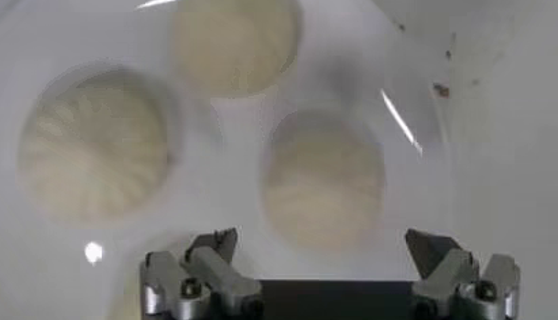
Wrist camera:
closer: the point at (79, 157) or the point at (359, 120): the point at (79, 157)
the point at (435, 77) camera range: 34 cm
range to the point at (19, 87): 26 cm
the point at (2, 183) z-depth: 27 cm
